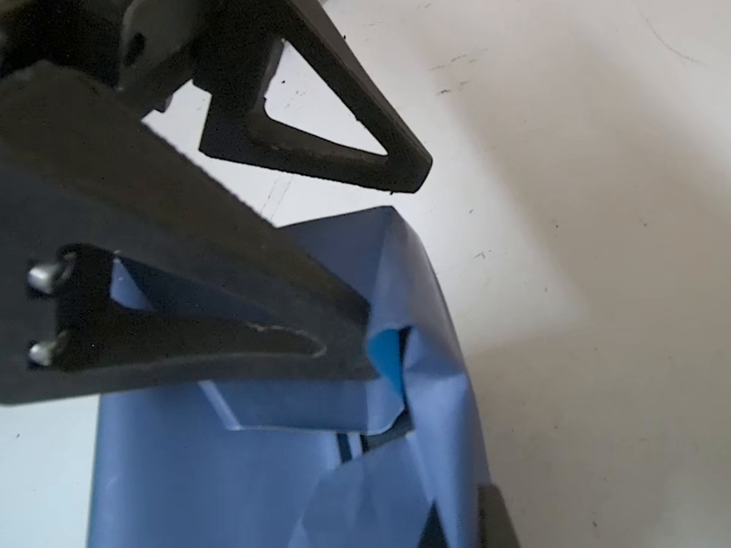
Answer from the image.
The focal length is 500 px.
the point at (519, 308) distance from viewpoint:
10 in.
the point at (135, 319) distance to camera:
5 in.
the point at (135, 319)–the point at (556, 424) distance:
7 in.
